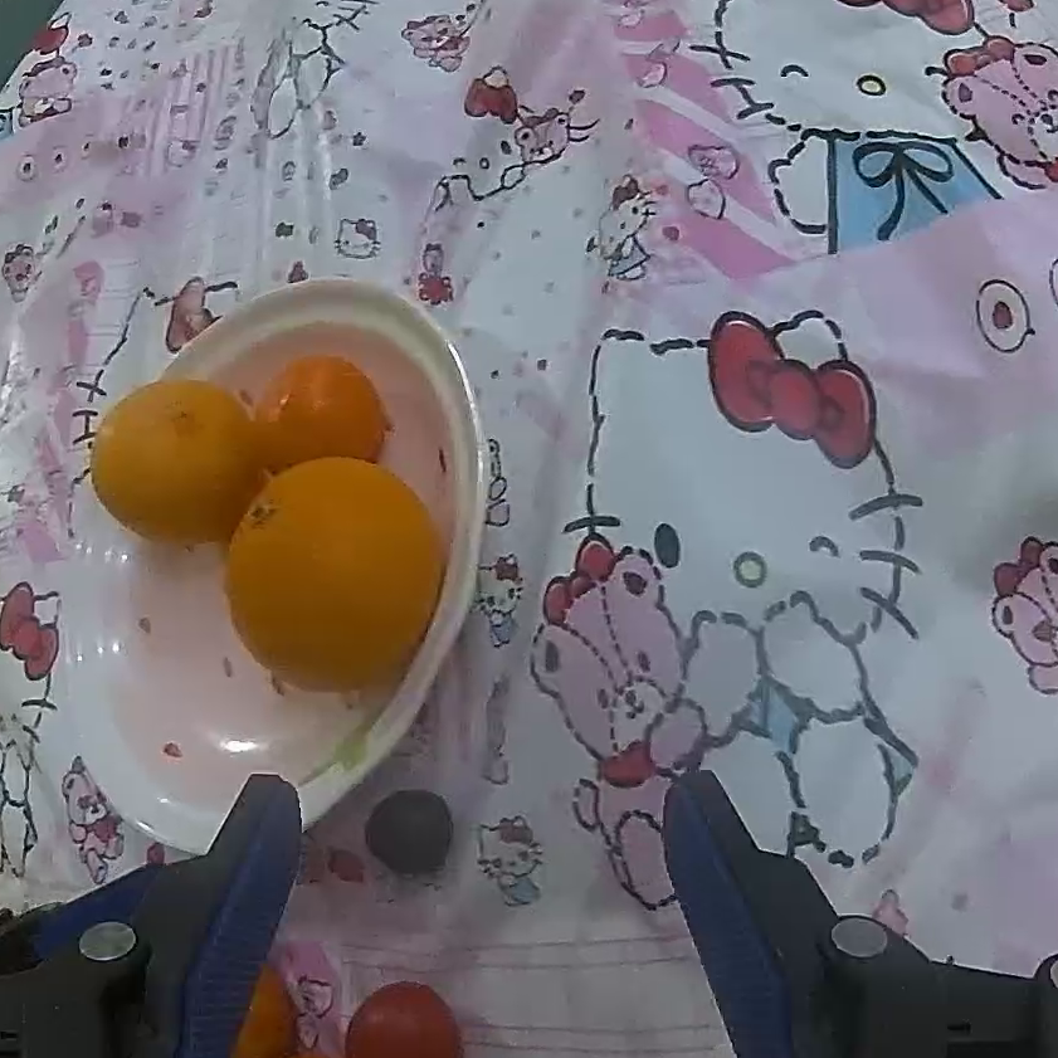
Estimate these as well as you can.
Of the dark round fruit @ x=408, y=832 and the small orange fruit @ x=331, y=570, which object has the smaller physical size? dark round fruit
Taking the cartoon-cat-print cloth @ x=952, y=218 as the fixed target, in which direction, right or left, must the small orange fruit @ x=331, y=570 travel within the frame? right
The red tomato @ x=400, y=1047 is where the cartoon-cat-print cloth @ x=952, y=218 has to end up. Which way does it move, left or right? left
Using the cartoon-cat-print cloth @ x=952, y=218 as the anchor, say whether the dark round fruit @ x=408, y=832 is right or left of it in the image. left
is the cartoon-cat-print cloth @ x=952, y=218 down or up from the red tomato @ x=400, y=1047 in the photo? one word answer up
